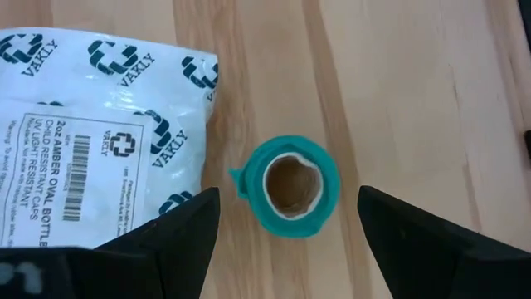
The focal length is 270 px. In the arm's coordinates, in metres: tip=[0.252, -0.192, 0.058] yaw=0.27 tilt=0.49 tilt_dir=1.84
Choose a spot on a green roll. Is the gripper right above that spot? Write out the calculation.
Green roll: at (292, 148)
Going straight down, the gripper lands at: (283, 195)
Offset right in the picture ≈ 0.001 m
Offset up in the picture ≈ 0.024 m
Picture right, in the arm's axes = (cos(yaw), sin(yaw)) = (cos(0.27), sin(0.27)) = (0.964, 0.267)
Picture up, in the arm's axes = (-sin(yaw), cos(yaw)) = (-0.267, 0.964)
Move = offset right × picture right + offset up × picture up = 0.001 × (0.964, 0.267) + 0.024 × (-0.267, 0.964) = (-0.005, 0.023) m
Target = tip + move = (0.252, -0.192) + (-0.005, 0.023) = (0.247, -0.169) m
Length of the move = √((-0.005)² + 0.023²) = 0.024 m
Lined up (within 0.02 m)? 0.024 ≥ 0.02, so no
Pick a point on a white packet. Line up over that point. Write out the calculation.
White packet: at (69, 67)
Going straight down, the gripper lands at: (283, 195)
Offset right in the picture ≈ -0.112 m
Offset up in the picture ≈ 0.065 m
Picture right, in the arm's axes = (cos(yaw), sin(yaw)) = (cos(0.27), sin(0.27)) = (0.964, 0.267)
Picture up, in the arm's axes = (-sin(yaw), cos(yaw)) = (-0.267, 0.964)
Move = offset right × picture right + offset up × picture up = -0.112 × (0.964, 0.267) + 0.065 × (-0.267, 0.964) = (-0.125, 0.033) m
Target = tip + move = (0.252, -0.192) + (-0.125, 0.033) = (0.127, -0.159) m
Length of the move = √((-0.125)² + 0.033²) = 0.129 m
Lined up before the move (within 0.02 m)? 0.129 ≥ 0.02, so no
